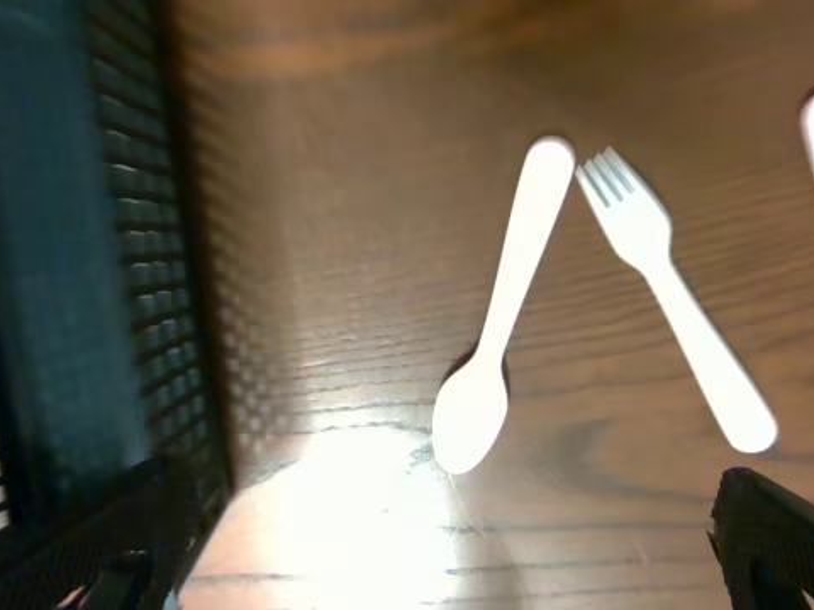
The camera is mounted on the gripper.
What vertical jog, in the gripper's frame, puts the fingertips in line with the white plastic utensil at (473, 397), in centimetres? 8.3 cm down
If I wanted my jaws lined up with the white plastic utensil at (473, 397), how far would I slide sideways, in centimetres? 1.0 cm right
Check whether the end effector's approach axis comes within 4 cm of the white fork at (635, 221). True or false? false
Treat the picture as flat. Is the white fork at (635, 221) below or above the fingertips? above
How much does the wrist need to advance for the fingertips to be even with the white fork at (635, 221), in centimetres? 17.9 cm
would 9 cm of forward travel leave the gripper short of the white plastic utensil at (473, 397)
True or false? true
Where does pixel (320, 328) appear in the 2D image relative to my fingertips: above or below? above
